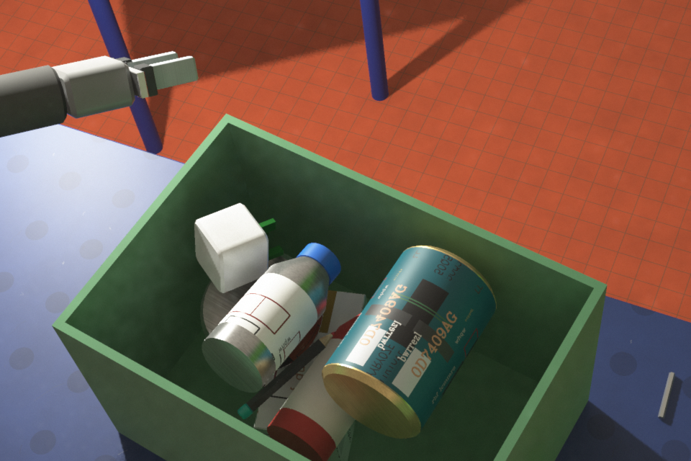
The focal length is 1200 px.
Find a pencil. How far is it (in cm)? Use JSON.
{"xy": [284, 377], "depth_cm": 81.8}
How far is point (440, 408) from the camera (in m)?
0.906
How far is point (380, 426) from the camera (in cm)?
77.8
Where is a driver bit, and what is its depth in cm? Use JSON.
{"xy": [666, 395], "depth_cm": 89.2}
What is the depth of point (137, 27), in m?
2.109
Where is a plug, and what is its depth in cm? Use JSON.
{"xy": [234, 247], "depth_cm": 81.6}
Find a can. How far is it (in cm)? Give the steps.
Position in the image: (409, 341)
Opposite edges: (357, 420), (464, 260)
Span in pixels = √((464 - 357)² + (420 - 260)²) = 192 px
Real span ≈ 12.7 cm
Depth = focal length × real span / span in pixels = 1200 × 12.7 / 192 = 79.4 cm
